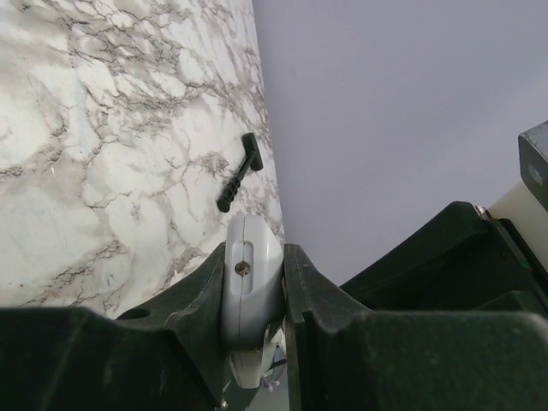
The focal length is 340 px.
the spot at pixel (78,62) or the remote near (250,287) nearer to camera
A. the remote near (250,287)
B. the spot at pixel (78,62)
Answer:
A
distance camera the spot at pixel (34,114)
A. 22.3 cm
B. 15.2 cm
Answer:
A
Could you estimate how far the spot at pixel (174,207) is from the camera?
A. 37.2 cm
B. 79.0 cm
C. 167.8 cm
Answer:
A
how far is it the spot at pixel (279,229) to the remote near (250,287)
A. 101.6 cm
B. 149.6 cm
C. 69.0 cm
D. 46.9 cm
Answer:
C
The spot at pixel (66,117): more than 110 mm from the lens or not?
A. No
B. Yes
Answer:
B
